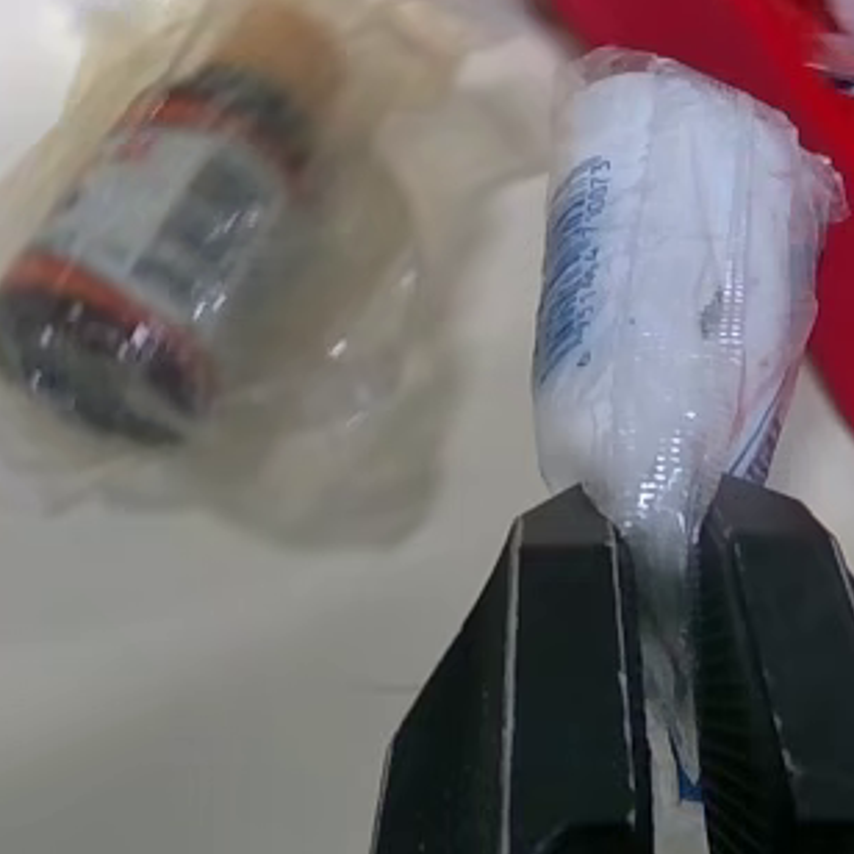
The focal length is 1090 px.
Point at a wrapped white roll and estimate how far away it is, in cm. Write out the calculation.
Position in the image: (677, 289)
Edges: (533, 391), (772, 452)
Apparent size = sqrt((772 - 533)^2 + (452 - 391)^2) = 247 px
Actual size ≈ 2.4 cm
Depth = focal length * actual size / apparent size = 1090 * 2.4 / 247 = 10.6 cm
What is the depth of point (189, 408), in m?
0.133
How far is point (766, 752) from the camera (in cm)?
6.4
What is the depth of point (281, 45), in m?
0.151
